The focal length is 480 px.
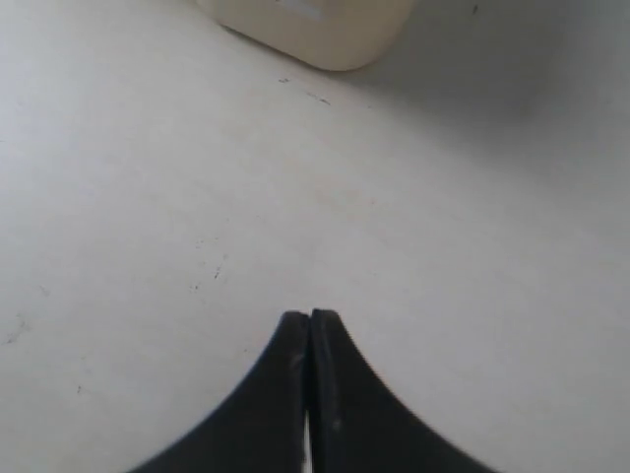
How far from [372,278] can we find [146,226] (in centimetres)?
15.5

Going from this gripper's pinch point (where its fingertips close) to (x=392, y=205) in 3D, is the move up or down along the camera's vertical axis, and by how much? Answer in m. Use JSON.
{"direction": "up", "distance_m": 0.039}

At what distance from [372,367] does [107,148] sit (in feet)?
0.751

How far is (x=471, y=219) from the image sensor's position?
340 millimetres

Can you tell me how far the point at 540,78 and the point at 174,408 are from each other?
344mm

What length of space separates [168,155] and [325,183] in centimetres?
10.9

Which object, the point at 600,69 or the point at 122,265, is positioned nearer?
the point at 122,265

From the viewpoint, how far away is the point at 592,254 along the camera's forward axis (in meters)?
0.342

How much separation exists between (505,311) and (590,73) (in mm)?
193

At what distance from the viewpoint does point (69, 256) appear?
1.035 feet

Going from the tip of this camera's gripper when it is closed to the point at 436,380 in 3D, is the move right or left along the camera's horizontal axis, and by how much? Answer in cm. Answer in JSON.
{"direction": "right", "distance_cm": 8.1}

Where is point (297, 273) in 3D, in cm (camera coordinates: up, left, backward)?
(-3.9, 1.1, -32.4)

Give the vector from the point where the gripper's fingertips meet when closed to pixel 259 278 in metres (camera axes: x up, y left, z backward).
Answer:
(-0.010, 0.035, -0.202)

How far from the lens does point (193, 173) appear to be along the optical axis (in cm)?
33.1

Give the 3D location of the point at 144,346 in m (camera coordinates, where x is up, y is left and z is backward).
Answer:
(-0.083, 0.107, -0.309)

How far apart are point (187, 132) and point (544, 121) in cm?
25.8

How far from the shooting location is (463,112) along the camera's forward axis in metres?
0.355

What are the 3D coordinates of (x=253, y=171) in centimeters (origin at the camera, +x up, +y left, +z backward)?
(3.0, 4.2, -33.5)

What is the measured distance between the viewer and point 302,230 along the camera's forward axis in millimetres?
330

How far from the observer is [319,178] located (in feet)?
1.107

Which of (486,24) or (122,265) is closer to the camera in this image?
(122,265)

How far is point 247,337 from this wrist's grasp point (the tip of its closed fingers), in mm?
204

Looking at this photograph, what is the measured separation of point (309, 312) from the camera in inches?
12.57

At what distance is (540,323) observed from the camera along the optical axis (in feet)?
1.083
